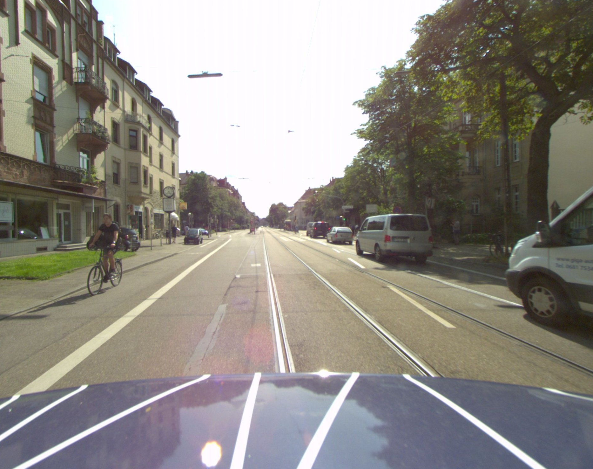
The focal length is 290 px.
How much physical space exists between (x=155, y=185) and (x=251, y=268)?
26.1 metres

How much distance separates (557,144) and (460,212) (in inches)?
344

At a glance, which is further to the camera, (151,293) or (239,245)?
(239,245)

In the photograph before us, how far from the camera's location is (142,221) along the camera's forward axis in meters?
27.8

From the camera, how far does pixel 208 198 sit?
57.5m

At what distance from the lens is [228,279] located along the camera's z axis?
9.01m

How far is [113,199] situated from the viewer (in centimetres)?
2193

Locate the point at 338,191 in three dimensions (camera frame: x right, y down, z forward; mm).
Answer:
(7586, -8431, 57949)

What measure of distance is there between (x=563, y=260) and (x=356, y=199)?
44924mm

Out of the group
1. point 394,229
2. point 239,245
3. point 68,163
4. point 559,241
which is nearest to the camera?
point 559,241

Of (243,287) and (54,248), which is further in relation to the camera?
(54,248)

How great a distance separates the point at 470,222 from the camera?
27.7 meters

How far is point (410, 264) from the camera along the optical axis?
42.3 feet

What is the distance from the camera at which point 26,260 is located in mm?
10739

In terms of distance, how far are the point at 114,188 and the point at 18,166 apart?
9587 millimetres

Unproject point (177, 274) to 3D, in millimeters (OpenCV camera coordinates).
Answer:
(-4390, 1474, 10049)

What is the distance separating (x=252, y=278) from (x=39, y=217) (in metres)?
18.4

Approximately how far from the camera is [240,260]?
13.8m

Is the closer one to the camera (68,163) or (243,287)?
(243,287)

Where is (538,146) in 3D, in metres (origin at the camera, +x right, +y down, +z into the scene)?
(8.16, -3.04, 11.13)

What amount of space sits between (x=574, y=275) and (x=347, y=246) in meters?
18.6

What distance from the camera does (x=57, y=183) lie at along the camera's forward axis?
1526 cm

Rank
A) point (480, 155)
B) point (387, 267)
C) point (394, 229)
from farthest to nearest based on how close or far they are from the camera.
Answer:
point (480, 155), point (394, 229), point (387, 267)
